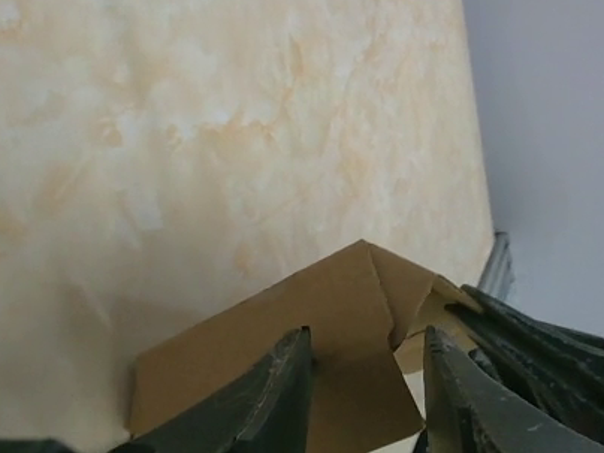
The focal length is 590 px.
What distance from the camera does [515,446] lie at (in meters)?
0.07

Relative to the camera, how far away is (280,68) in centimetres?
28.2

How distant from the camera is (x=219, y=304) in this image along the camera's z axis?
226 mm

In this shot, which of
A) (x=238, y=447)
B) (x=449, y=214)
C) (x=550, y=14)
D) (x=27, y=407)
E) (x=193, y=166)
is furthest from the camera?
(x=550, y=14)

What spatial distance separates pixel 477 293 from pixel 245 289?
9.6cm

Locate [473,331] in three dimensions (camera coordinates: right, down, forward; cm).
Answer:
(5.8, 3.5, 19.1)

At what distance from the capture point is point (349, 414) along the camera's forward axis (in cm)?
14.7

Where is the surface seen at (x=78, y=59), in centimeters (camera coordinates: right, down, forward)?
(-6.4, -4.8, 17.9)

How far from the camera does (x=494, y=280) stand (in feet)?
2.31

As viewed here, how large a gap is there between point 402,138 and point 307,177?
0.531 ft

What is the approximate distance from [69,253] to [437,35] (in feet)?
1.51

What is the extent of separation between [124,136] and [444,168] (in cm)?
39.4

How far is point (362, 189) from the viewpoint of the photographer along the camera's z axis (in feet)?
1.18

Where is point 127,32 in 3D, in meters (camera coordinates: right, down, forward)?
(-0.055, -0.062, 0.197)

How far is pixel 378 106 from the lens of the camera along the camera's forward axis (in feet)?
1.29

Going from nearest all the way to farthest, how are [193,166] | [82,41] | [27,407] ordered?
[27,407] < [82,41] < [193,166]

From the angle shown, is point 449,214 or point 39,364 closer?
point 39,364

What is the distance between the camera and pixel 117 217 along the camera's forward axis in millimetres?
186

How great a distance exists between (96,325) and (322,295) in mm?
68

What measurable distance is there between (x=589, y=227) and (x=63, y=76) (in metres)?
0.71

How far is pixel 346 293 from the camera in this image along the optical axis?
15.4 centimetres

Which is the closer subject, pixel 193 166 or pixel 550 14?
pixel 193 166

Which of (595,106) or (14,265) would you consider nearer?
(14,265)
